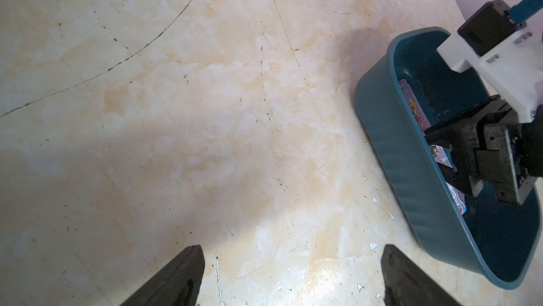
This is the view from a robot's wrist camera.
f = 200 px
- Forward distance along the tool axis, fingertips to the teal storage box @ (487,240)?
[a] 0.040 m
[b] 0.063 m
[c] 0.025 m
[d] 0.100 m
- d
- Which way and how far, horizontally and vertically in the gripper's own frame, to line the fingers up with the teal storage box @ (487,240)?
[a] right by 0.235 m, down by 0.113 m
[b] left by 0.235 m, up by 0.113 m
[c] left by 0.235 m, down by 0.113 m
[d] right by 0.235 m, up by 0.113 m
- a
